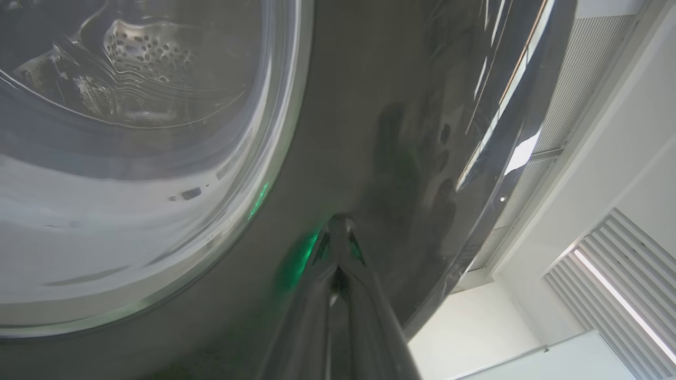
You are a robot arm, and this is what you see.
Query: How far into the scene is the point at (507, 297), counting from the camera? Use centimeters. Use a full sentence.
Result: Looking through the camera, the point at (507, 297) is about 264.8 centimeters away.
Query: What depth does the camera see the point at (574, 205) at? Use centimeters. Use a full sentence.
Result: The point at (574, 205) appears at a camera distance of 199.3 centimeters.
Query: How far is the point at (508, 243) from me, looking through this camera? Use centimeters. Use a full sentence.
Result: From where the picture was taken, the point at (508, 243) is about 259.7 centimeters away.
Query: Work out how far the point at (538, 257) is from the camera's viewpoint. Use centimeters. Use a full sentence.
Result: Along the camera's viewing axis, the point at (538, 257) is 235.7 centimeters out.
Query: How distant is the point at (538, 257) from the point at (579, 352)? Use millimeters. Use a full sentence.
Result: The distance from the point at (579, 352) to the point at (538, 257) is 1387 millimeters.
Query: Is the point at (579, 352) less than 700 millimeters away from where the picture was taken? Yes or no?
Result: No.
